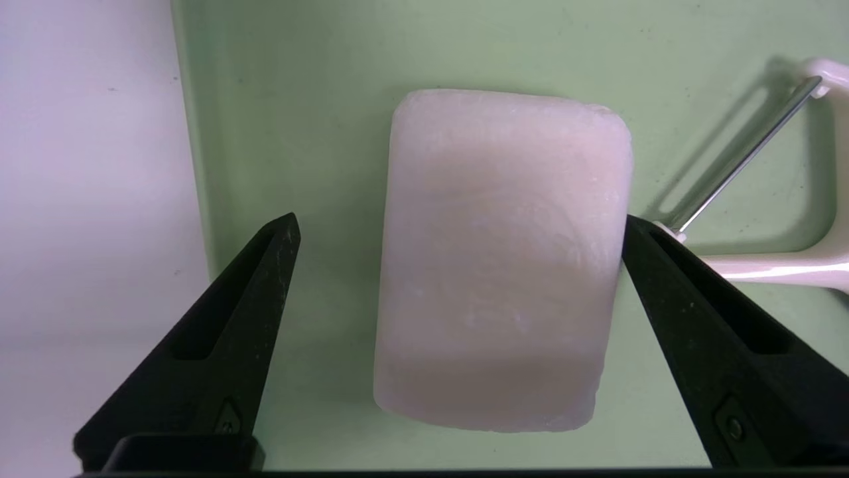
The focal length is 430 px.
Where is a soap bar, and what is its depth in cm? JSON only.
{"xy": [501, 259], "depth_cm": 9.9}
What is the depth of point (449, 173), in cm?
9.9
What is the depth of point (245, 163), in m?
0.134
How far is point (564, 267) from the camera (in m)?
0.100
